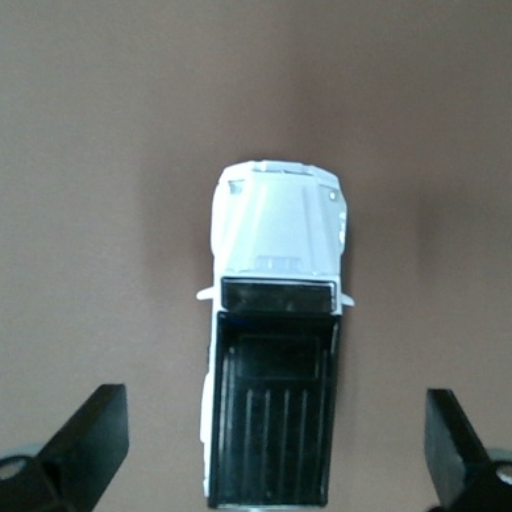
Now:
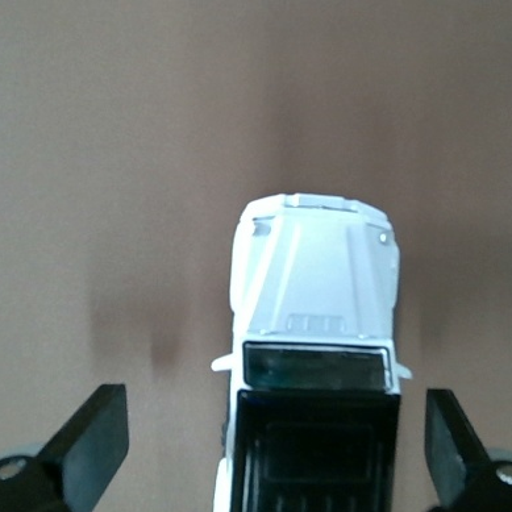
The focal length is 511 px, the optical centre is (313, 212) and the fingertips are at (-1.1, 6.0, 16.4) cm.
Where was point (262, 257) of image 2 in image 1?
[236, 211]
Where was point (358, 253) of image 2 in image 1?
[312, 208]
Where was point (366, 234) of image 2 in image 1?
[319, 193]
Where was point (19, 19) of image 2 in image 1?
[29, 14]
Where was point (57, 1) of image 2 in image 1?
out of view
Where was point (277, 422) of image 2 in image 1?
[247, 334]
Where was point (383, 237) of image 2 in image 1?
[333, 195]
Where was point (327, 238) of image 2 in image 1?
[287, 196]
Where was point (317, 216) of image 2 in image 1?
[280, 179]
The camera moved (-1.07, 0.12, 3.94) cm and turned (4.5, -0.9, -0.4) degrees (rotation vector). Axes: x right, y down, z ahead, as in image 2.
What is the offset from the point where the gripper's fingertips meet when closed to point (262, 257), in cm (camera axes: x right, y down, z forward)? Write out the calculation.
Match in image 1: (236, 211)
Lens distortion: small
Without the rotation = (236, 211) rotated by (-4.5, 0.9, 0.4) degrees = (244, 251)
Shift in x = 244 - 262 = -18 px
Pixels from centre = 244 - 313 = -69 px
Depth = (focal length · move right - pixels from centre · move ahead) / shift = (511 · (-1.07) - (-69) · 3.94) / (-18) = (-546.77 - (-271.86)) / (-18) = -274.91 / (-18) = 15.3 cm
Right of the camera = (x - centre x) · depth / focal length = (262 - 313) · 15.3 / 511 = -1.5 cm
Down from the camera = (y - centre y) · depth / focal length = (257 - 212) · 15.3 / 511 = 1.3 cm
From the fingertips = (right, down, depth) - fingertips = (-1.5, 1.3, 15.3) - (-1.1, 6.0, 16.4) = (-0.4, -4.7, -1.1) cm
Would the fingertips close on that exact spot? no
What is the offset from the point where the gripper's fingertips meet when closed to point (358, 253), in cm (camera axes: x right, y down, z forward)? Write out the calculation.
Match in image 1: (312, 208)
Lens distortion: small
Without the rotation = (312, 208) rotated by (-4.5, 0.9, 0.4) degrees = (320, 248)
Shift in x = 320 - 358 = -38 px
Pixels from centre = 320 - 313 = 7 px
Depth = (focal length · move right - pixels from centre · move ahead) / shift = (511 · (-1.07) - 7 · 3.94) / (-38) = (-546.77 - 27.58) / (-38) = -574.35 / (-38) = 15.1 cm
Right of the camera = (x - centre x) · depth / focal length = (358 - 313) · 15.1 / 511 = 1.3 cm
Down from the camera = (y - centre y) · depth / focal length = (253 - 212) · 15.1 / 511 = 1.2 cm
From the fingertips = (right, down, depth) - fingertips = (1.3, 1.2, 15.1) - (-1.1, 6.0, 16.4) = (2.4, -4.8, -1.3) cm
Would the fingertips close on that exact spot? no
